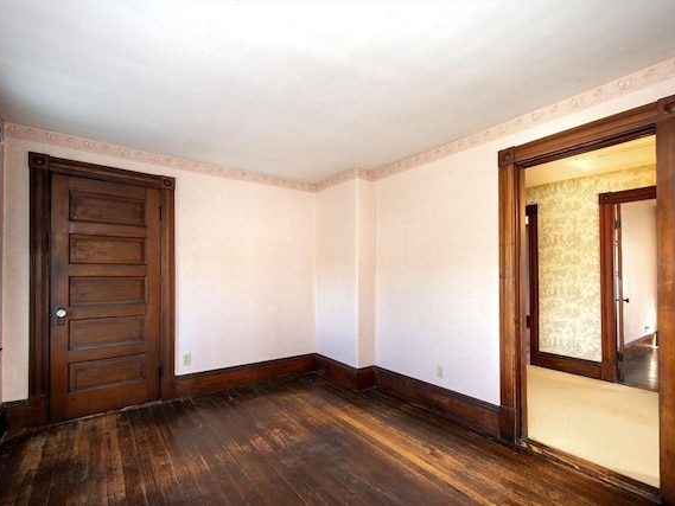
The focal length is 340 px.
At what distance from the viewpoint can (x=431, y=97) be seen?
7.71 ft

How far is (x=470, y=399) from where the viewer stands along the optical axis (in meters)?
2.92

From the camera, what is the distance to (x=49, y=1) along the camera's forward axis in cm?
156

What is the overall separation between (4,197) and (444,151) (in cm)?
383

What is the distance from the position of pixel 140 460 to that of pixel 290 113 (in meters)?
2.78

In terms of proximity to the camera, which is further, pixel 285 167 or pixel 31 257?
pixel 285 167

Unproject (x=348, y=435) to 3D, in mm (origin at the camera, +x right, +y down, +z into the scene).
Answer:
(92, 1510, 2804)

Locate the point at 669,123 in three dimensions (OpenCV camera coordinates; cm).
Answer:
(193, -75, 188)

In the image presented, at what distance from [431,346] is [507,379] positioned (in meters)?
0.81

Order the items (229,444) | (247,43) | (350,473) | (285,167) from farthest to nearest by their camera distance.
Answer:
(285,167)
(229,444)
(350,473)
(247,43)

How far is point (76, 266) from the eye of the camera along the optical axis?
325 cm

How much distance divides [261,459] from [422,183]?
2.82 metres

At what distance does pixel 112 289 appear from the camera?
11.2 feet

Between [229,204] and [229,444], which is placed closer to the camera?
[229,444]

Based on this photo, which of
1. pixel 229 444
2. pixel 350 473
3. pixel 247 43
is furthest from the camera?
pixel 229 444

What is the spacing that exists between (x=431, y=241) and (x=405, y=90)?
60.8 inches

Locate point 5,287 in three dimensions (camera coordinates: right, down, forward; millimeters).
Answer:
(-2745, 285, 2947)

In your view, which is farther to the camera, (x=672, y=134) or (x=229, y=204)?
(x=229, y=204)

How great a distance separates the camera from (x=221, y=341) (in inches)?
157

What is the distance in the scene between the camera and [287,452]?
2572 mm

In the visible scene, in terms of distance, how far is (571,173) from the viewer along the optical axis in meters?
4.18

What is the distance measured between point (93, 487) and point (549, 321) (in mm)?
5123

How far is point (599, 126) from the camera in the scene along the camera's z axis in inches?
85.7
